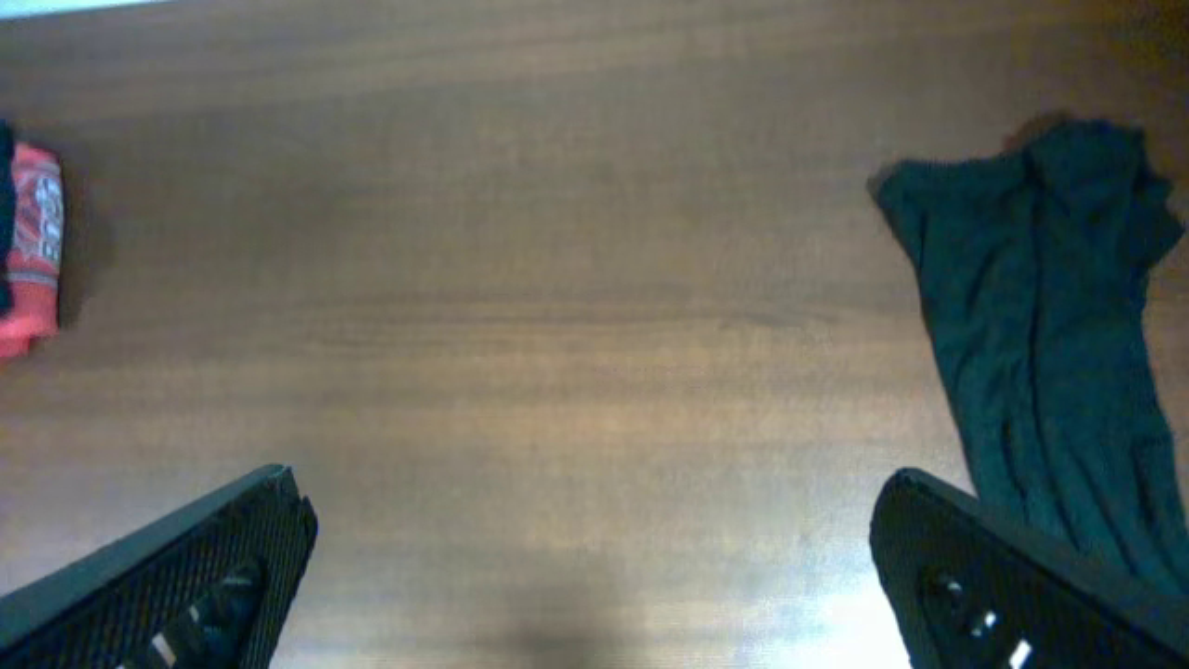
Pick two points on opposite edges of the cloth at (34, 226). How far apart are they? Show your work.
Actual span ≈ 20.4 cm
Endpoints: (27, 351), (39, 151)
Span in pixels = √((39 - 27)² + (351 - 151)²) = 200 px
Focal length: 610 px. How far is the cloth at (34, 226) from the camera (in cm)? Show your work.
Distance = focal length · actual span / span in pixels = 610 · 20.4 / 200 = 62.2 cm
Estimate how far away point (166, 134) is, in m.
0.636
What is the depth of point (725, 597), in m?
0.476
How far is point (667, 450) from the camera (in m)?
0.508
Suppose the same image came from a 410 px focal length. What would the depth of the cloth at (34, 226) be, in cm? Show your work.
Distance = focal length · actual span / span in pixels = 410 · 20.4 / 200 = 41.8 cm
